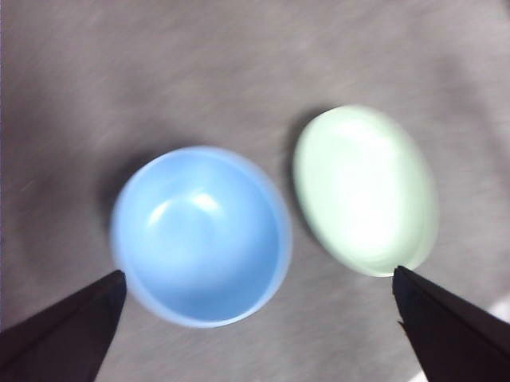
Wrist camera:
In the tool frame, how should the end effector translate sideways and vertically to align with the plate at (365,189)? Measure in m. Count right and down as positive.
+0.126, +0.082
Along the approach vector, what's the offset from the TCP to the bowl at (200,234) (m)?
0.185
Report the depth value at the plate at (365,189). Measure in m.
0.442
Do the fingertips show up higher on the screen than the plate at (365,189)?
no
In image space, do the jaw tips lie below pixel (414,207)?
yes
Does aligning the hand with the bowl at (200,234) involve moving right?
no
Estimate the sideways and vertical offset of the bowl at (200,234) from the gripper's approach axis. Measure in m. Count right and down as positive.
-0.055, +0.079
